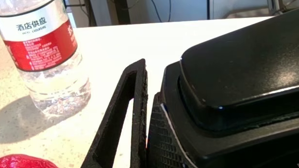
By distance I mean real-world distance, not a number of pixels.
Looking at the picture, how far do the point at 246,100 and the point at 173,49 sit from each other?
33.8 centimetres

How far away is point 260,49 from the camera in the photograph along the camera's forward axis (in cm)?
7.6

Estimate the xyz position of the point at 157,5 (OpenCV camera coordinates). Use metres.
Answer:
(0.043, -0.423, 1.717)

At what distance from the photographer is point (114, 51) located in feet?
1.361

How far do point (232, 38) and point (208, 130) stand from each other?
0.027 meters

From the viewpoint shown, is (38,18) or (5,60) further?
(5,60)

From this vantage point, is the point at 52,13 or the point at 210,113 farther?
the point at 52,13

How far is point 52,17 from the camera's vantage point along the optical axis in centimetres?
27.3

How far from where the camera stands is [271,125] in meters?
0.066

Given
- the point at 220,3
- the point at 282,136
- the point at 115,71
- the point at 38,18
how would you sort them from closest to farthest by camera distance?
the point at 282,136 → the point at 38,18 → the point at 115,71 → the point at 220,3

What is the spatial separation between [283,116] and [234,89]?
12mm

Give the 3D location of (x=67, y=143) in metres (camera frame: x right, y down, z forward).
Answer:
(-0.079, 0.057, 0.302)

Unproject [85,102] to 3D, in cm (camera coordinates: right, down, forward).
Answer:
(-6.9, 2.0, 33.8)

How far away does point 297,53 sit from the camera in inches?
2.84

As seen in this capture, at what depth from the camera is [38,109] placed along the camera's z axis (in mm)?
342

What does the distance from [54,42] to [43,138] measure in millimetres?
96

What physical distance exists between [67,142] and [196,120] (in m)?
0.253

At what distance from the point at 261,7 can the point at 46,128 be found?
1579mm

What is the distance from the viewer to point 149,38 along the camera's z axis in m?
0.429

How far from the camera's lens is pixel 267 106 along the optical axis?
6.6 centimetres

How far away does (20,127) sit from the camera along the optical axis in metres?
0.325

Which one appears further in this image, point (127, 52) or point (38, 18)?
point (127, 52)

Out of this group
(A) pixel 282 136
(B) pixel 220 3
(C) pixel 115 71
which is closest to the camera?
(A) pixel 282 136
